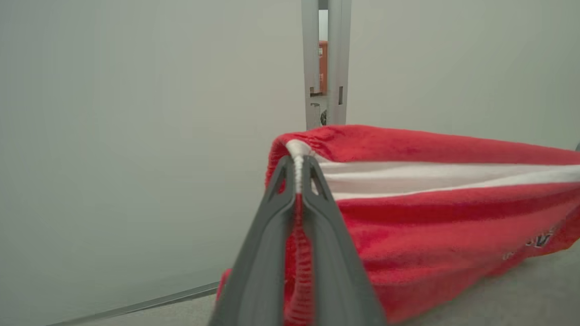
How much extra depth does the spot at (223, 250) have over the plain pale wall located at (116, 128)? -> 16.6cm
From this vantage point, how far off is the metal post located at (338, 52)? -> 44.6cm
How much distance lies between the metal post located at (338, 52) and the plain pale wall located at (116, 128), point to point? -> 41.5cm
how far between the spot at (305, 74) and the spot at (50, 39) -> 40.6cm
How far away does the spot at (264, 75) sit from the point where this was shot? -> 44.1cm
